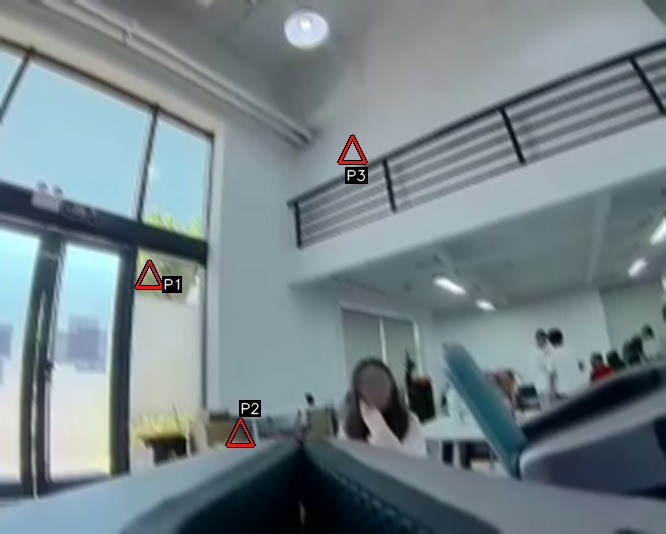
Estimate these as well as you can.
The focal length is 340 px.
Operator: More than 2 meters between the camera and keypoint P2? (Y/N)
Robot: Y
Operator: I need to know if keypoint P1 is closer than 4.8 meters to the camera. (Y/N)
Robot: Y
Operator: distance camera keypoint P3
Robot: 4.53 meters
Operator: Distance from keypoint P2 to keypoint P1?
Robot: 1.90 meters
